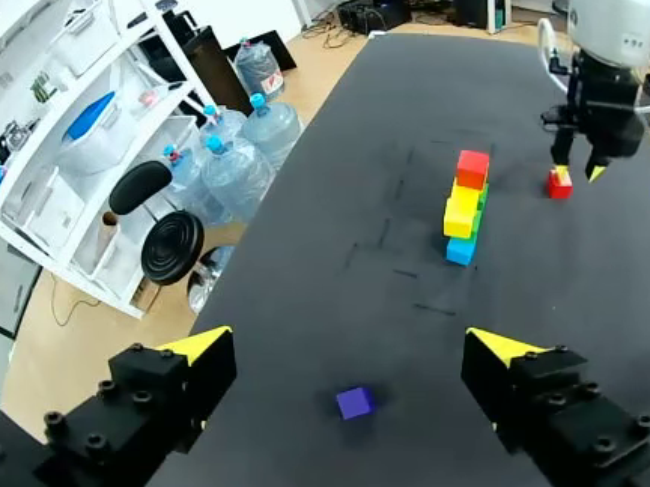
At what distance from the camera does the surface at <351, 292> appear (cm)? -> 39.9 centimetres
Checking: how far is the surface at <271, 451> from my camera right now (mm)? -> 325 millimetres
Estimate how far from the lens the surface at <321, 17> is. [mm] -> 2557 millimetres
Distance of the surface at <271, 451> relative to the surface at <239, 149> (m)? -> 1.124 metres
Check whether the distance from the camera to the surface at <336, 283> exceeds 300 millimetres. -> Yes
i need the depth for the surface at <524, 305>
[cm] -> 31.7 centimetres
